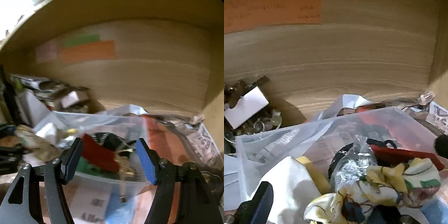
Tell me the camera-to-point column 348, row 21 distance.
Looks like 32 centimetres.
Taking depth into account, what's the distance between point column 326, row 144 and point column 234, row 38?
Around 25 centimetres.
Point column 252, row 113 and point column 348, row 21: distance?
About 25 centimetres, straight-line.
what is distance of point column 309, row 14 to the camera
That's 29 centimetres.
